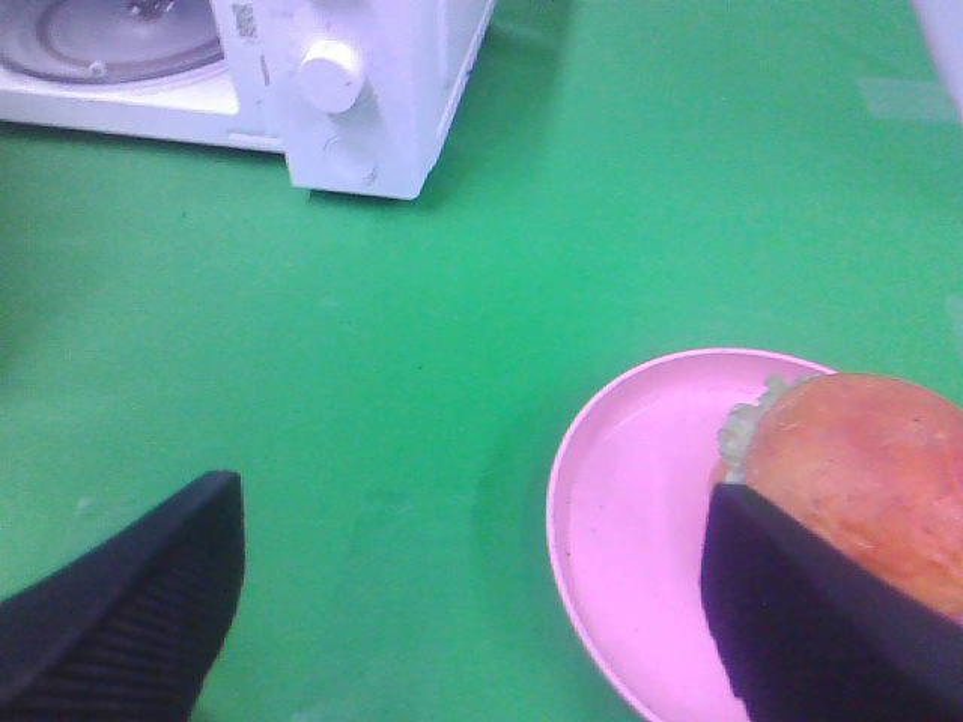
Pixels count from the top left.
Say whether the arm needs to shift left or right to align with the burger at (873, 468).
Right
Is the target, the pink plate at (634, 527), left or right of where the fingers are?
Right
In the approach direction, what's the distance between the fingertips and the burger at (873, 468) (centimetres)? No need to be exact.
14 cm
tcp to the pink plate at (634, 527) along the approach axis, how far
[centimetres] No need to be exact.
21 cm
